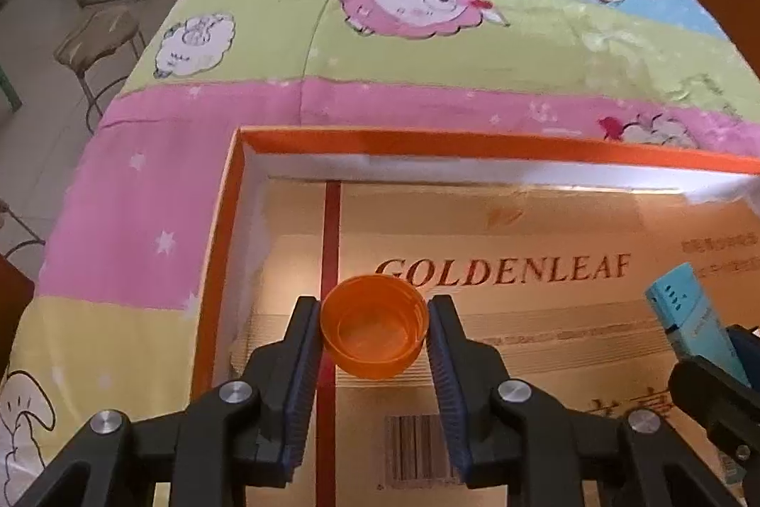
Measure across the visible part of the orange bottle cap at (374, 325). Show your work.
Physical span ≈ 3.1 cm
Edges: (374, 273), (374, 380)
Span in pixels = 380 − 273 = 107 px
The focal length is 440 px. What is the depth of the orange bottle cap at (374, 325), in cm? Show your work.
Depth = focal length × physical span / span in pixels = 440 × 3.1 / 107 = 12.7 cm
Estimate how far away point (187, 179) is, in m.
0.185
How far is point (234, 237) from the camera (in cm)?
15.2
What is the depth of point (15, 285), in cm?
14.8
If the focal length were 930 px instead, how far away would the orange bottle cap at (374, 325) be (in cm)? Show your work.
Depth = focal length × physical span / span in pixels = 930 × 3.1 / 107 = 26.9 cm
